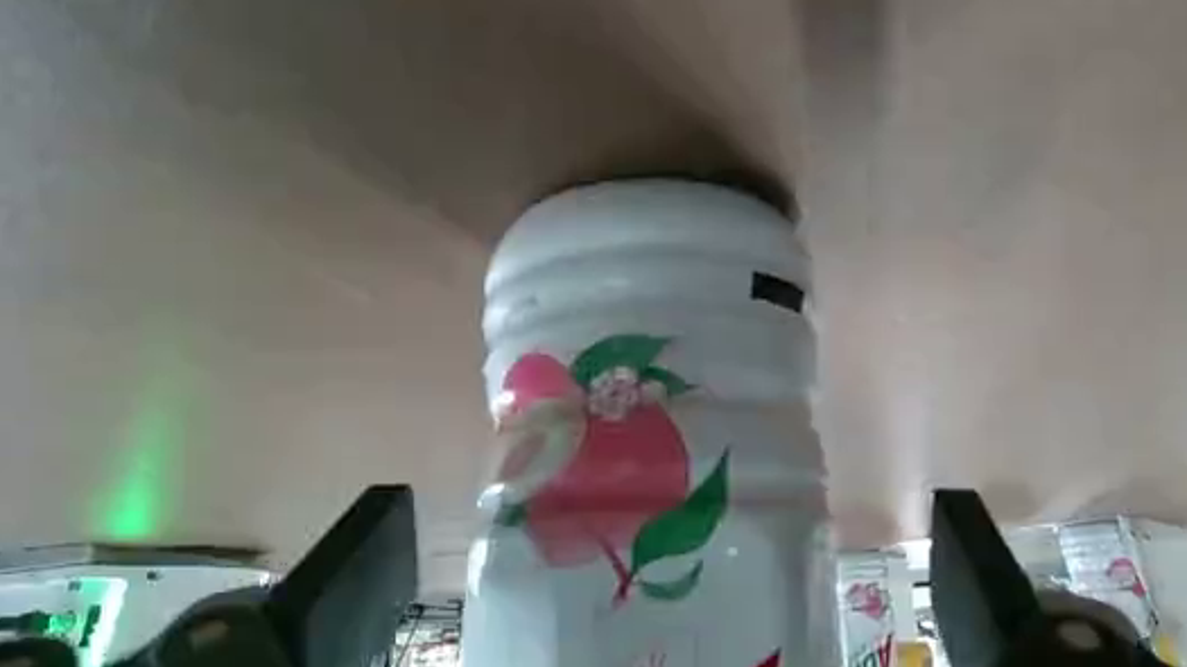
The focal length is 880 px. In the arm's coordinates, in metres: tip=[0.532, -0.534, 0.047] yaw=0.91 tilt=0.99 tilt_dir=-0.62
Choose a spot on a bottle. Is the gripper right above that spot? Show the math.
Bottle: pixel (652, 455)
Spot straight below the gripper: (668, 226)
Error right in the image: about -0.002 m
Error up in the image: about 0.026 m, after correcting for the viewing angle (in raw pixels, the point is below the landing spot)
Image right, in the arm's axes = (cos(yaw), sin(yaw)) = (cos(0.91), sin(0.91)) = (0.614, 0.790)
Image up, in the arm's axes = (-sin(yaw), cos(yaw)) = (-0.790, 0.614)
Move = error right * image right + error up * image up = -0.002 * (0.614, 0.790) + 0.026 * (-0.790, 0.614) = (-0.022, 0.014) m
Goal = tip + move = (0.532, -0.534) + (-0.022, 0.014) = (0.510, -0.520) m
Length of the move = sqrt((-0.022)^2 + 0.014^2) = 0.026 m
Lined up (within 0.02 m)? 0.026 >= 0.02, so no
